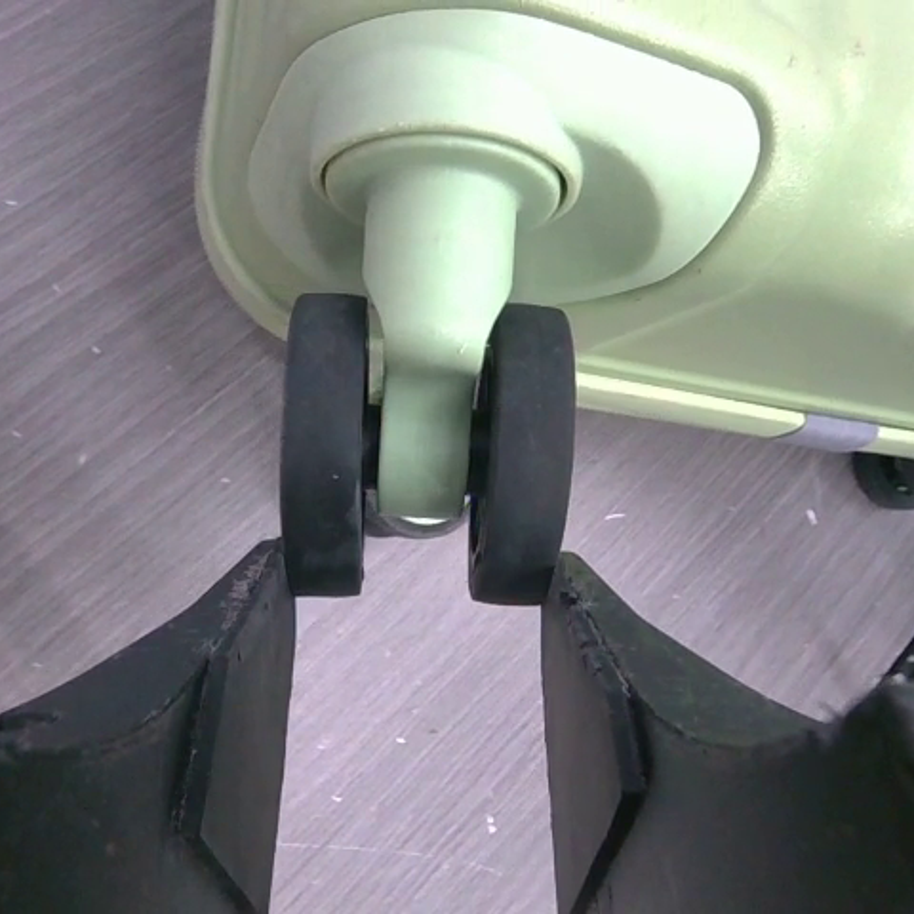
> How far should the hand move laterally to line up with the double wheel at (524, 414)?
0.02 m right
